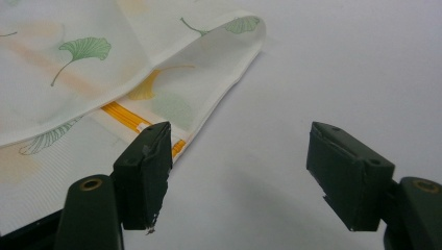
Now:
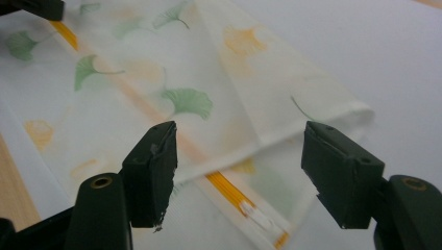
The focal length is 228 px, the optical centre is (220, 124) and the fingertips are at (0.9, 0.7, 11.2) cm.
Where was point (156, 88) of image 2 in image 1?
[53, 42]
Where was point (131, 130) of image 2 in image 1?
[22, 83]
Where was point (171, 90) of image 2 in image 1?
[69, 41]
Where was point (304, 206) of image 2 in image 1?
[203, 116]
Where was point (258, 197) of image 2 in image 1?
[156, 117]
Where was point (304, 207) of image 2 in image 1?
[202, 117]
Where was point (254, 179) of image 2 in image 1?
[154, 103]
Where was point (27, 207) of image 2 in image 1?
out of view
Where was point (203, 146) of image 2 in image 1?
[99, 83]
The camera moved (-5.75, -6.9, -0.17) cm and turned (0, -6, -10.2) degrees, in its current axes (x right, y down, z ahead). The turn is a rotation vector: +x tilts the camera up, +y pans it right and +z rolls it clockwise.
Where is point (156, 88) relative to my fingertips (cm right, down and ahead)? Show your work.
In image 1: (53, 42)
Lens distortion: small
With the camera's turn undone = (53, 42) rotated by (0, 6, 10.2) degrees = (103, 23)
Shift in y = 23 − 88 = -65 px
Pixels from centre = 23 − 124 = -101 px
Depth = (focal length × move down − pixels from centre × move ahead) / shift = (228 × (-6.9) − (-101) × (-0.17)) / (-65) = (-1573.2 − 17.17) / (-65) = -1590.37 / (-65) = 24.5 cm
Right of the camera = (x − centre x) × depth / focal length = (156 − 220) × 24.5 / 228 = -6.9 cm
Down from the camera = (y − centre y) × depth / focal length = (88 − 124) × 24.5 / 228 = -3.9 cm
From the fingertips = (right, down, depth) − fingertips = (-6.9, -3.9, 24.5) − (0.9, 0.7, 11.2) = (-7.8, -4.6, 13.3) cm
Would closing now pinch that exact spot? no
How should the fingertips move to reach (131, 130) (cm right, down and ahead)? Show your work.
In image 1: (22, 83)
Lens distortion: small
With the camera's turn undone = (22, 83) rotated by (0, 6, 10.2) degrees = (70, 56)
Shift in y = 56 − 130 = -74 px
Pixels from centre = 56 − 124 = -68 px
Depth = (focal length × move down − pixels from centre × move ahead) / shift = (228 × (-6.9) − (-68) × (-0.17)) / (-74) = (-1573.2 − 11.56) / (-74) = -1584.76 / (-74) = 21.4 cm
Right of the camera = (x − centre x) × depth / focal length = (131 − 220) × 21.4 / 228 = -8.4 cm
Down from the camera = (y − centre y) × depth / focal length = (130 − 124) × 21.4 / 228 = 0.6 cm
From the fingertips = (right, down, depth) − fingertips = (-8.4, 0.6, 21.4) − (0.9, 0.7, 11.2) = (-9.3, -0.1, 10.2) cm
Would closing now pinch that exact spot? no
